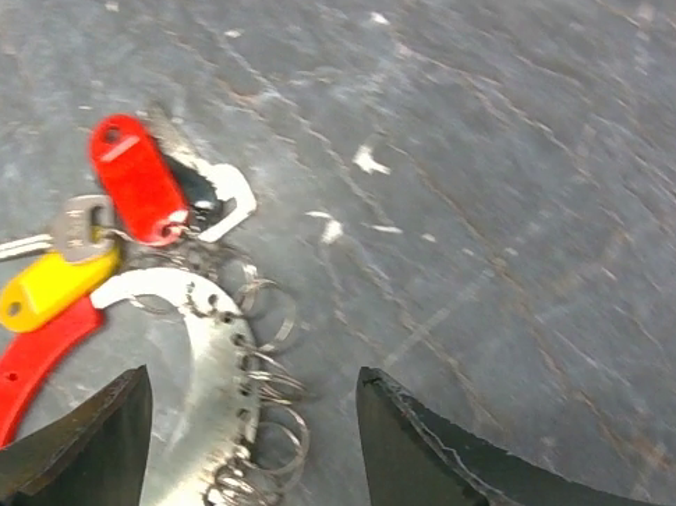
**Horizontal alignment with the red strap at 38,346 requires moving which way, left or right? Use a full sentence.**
To center on the red strap at 38,346, the arm must translate left.

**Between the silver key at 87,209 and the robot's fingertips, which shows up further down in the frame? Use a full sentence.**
The robot's fingertips are further down in the frame.

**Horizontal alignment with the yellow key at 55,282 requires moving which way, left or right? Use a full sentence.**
To center on the yellow key at 55,282, the arm must translate left.

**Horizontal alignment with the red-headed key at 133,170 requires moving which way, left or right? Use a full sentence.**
To center on the red-headed key at 133,170, the arm must translate left.

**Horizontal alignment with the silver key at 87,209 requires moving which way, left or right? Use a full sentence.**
To center on the silver key at 87,209, the arm must translate left.

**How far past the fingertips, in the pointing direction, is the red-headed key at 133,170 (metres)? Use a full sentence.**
Along the tool axis, the red-headed key at 133,170 sits beyond the tool tip by 0.081 metres.

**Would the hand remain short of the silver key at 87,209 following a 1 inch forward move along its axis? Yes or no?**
Yes.

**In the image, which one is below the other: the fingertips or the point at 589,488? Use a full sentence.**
The point at 589,488 appears below the fingertips in the image.

